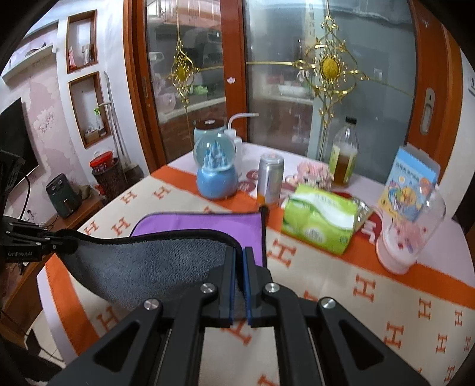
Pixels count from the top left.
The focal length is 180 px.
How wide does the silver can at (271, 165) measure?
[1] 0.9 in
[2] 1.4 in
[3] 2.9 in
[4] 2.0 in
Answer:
[4]
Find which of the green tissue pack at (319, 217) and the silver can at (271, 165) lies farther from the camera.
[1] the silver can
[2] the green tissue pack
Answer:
[1]
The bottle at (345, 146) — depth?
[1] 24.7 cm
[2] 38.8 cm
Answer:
[2]
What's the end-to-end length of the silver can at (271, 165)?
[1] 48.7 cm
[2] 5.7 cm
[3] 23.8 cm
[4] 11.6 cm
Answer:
[4]
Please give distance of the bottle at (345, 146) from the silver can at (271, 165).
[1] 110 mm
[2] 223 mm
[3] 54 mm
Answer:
[2]
